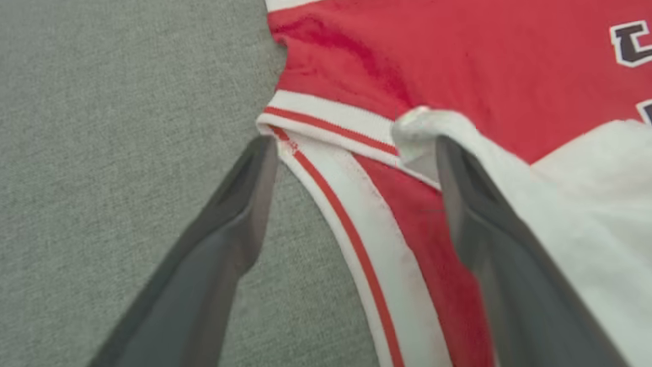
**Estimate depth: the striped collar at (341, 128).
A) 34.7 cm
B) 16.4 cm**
B

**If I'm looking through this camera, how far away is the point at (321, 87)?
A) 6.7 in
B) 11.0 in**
A

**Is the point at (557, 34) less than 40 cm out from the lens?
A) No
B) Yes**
B

